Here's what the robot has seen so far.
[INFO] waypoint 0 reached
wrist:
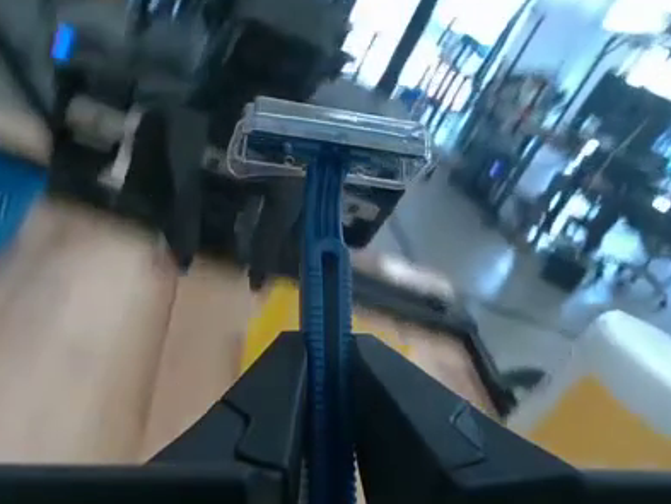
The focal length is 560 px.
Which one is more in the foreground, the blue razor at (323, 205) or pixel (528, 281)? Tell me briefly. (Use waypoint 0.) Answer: the blue razor at (323, 205)
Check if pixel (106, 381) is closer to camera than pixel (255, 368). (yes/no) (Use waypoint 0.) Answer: No
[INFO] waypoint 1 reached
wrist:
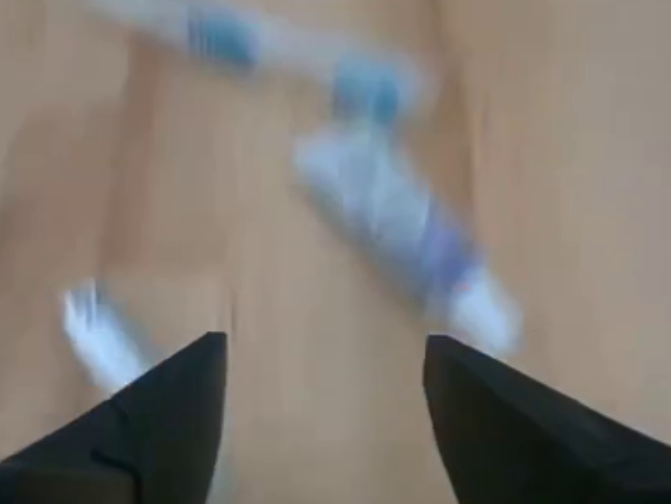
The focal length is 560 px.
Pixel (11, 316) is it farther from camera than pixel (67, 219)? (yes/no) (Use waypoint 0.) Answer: No
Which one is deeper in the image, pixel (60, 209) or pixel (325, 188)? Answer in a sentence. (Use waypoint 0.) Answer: Pixel (60, 209) is the farther one.
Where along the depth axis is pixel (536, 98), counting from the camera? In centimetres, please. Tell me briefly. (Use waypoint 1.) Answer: Roughly 22.8 centimetres.
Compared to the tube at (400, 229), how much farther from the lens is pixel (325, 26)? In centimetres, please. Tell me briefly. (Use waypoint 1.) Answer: By about 5.8 centimetres.
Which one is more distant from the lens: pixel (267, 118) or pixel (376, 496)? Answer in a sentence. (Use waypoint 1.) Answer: Pixel (267, 118) is further.
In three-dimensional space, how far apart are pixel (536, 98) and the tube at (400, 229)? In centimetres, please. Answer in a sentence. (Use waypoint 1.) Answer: I'd say 8.9 centimetres.
